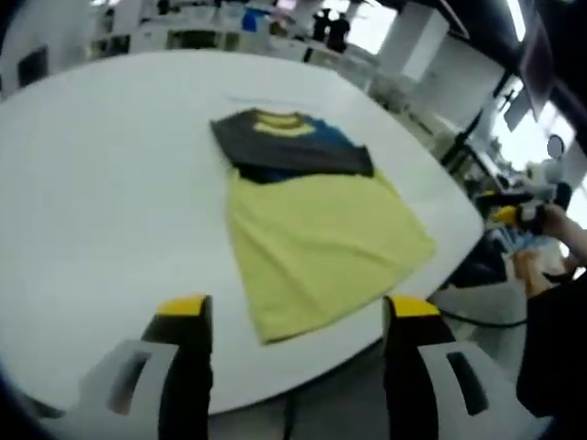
In camera coordinates, the spot at (116,154) has a depth of 263 mm.
The estimated distance from the spot at (391,330) to the spot at (116,154) is 417 mm.
Depth comparison of the spot at (435,68) and the spot at (282,173): the farther is the spot at (435,68).
The spot at (244,294) lies at roughly 221 mm from the camera.
Relative to the camera, the spot at (414,44) sits at a depth of 2615 mm.
The distance from the spot at (367,76) to the spot at (244,294) is 2622 mm.
Measured from the camera, the spot at (367,76) is 1991 mm away.
Taking depth into account, the spot at (282,173) and the spot at (414,44) are 4560 mm apart.
